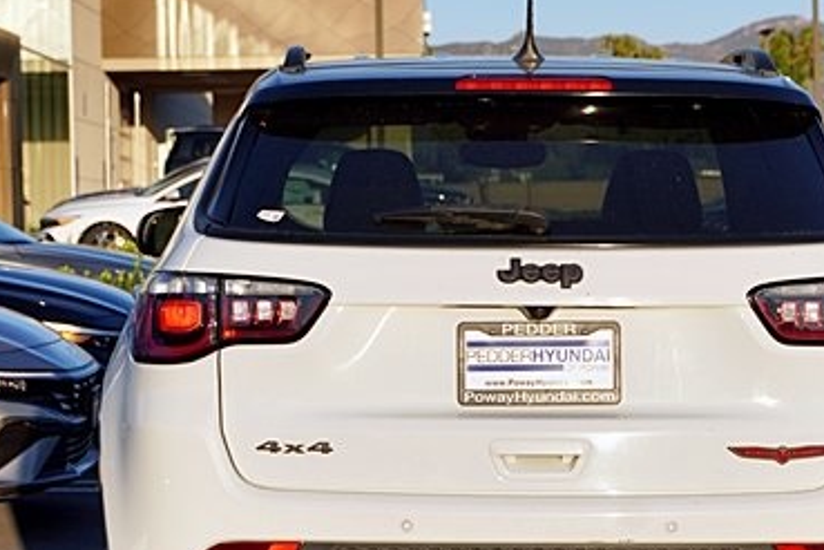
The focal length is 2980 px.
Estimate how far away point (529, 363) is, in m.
5.62
